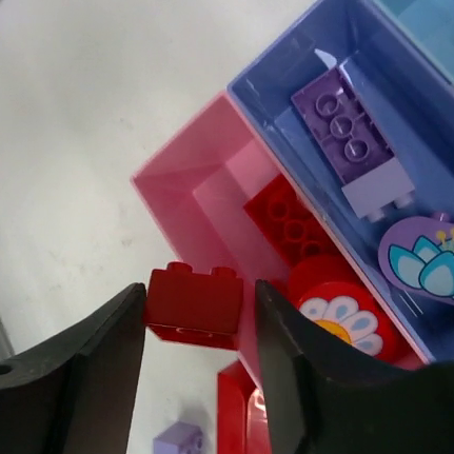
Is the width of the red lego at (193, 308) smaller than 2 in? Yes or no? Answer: yes
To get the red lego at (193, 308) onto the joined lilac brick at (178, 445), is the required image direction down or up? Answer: down
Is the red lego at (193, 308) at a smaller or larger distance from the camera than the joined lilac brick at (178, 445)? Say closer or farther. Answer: closer
